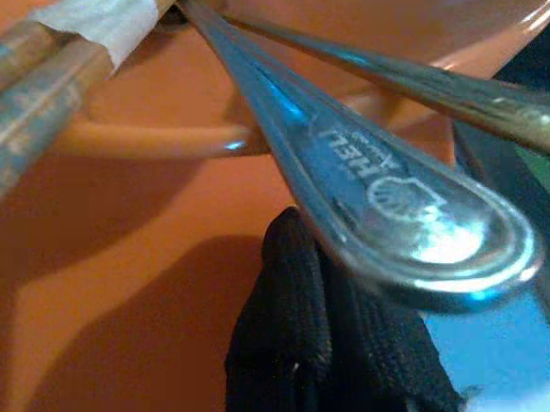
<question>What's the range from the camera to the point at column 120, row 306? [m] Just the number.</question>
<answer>0.102</answer>
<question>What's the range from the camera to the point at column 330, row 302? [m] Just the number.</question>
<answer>0.063</answer>
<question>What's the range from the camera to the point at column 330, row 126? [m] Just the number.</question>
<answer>0.064</answer>
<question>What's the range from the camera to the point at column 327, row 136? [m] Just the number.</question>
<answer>0.063</answer>
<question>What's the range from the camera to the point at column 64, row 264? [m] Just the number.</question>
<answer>0.106</answer>
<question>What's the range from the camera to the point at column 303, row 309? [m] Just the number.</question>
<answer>0.061</answer>
